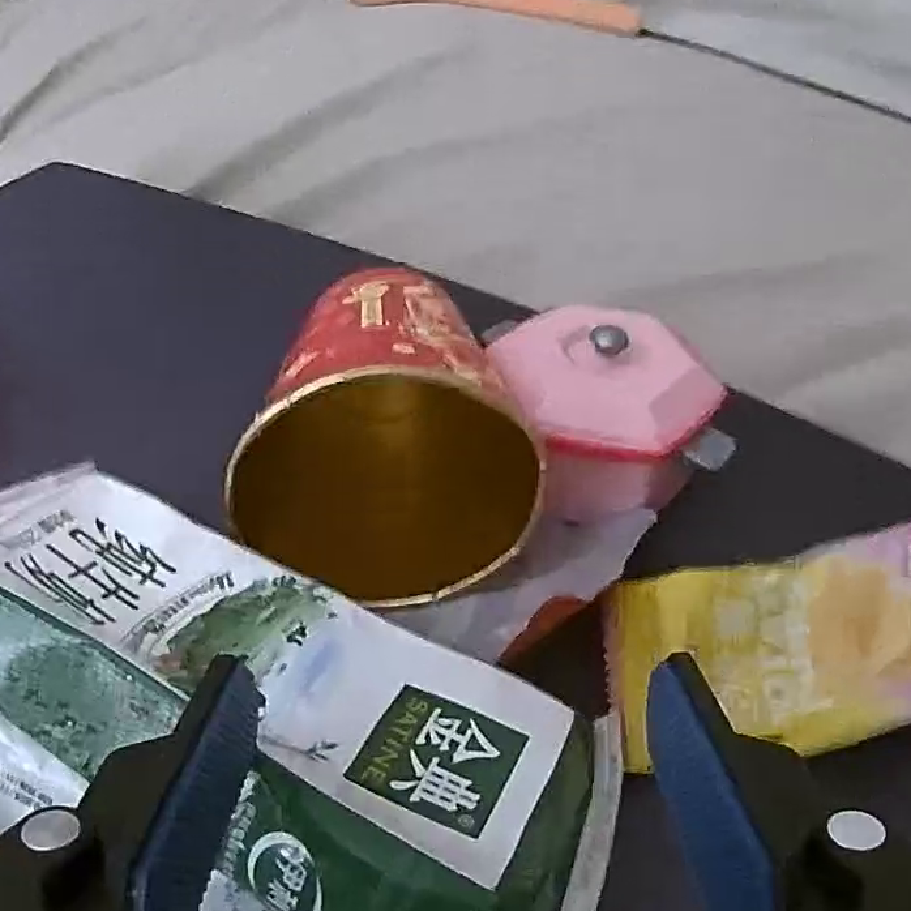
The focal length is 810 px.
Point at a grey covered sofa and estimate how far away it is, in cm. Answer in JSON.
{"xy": [581, 118], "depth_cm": 51.8}
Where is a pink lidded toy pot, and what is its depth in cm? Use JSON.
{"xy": [620, 405], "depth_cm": 21.0}
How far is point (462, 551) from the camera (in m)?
0.197
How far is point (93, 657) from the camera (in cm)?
13.1
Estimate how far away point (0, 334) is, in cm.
30.5
